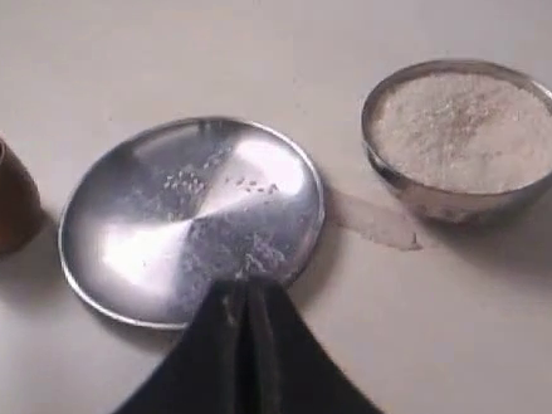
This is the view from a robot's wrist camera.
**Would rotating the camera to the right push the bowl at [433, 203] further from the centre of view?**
no

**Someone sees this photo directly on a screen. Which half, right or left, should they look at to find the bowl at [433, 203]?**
right

